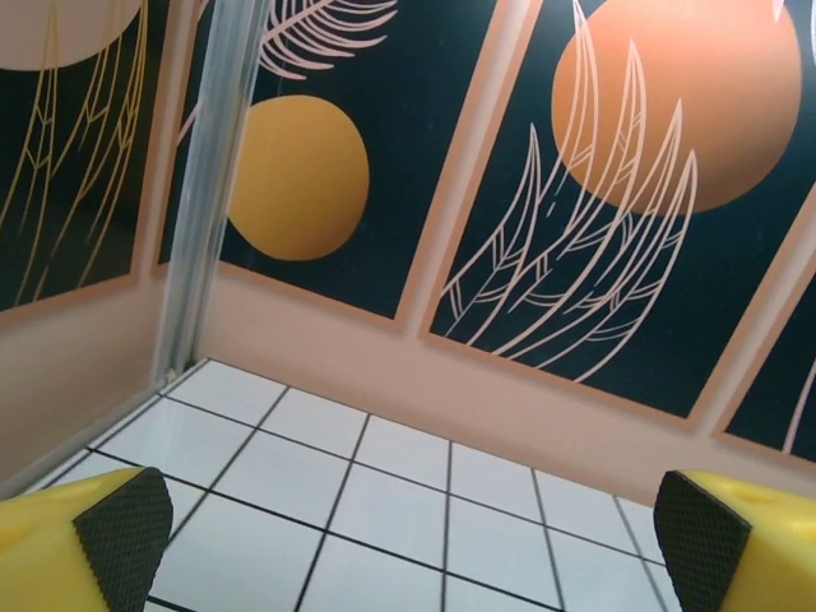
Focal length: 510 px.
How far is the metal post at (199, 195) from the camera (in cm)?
53.2
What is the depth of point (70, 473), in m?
0.38
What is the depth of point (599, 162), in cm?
50.4
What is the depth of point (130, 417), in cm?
45.7
